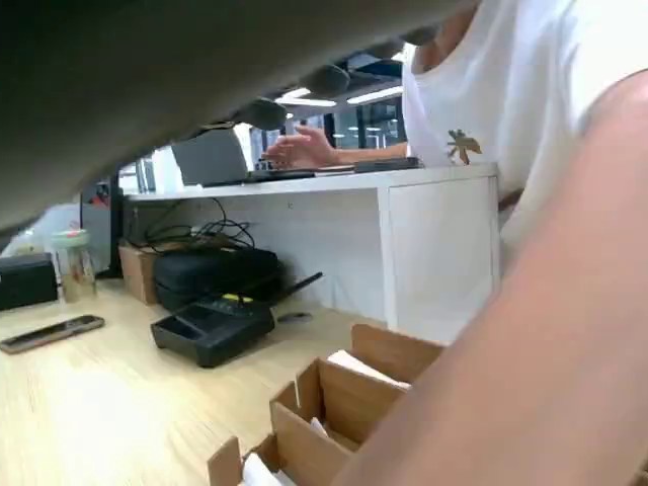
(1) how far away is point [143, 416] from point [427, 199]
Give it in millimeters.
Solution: Around 398 millimeters
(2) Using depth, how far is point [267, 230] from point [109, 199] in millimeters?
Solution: Around 488 millimeters
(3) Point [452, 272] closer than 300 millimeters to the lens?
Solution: No
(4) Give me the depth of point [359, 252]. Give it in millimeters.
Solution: Around 764 millimeters
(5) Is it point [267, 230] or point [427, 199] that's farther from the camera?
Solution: Point [267, 230]
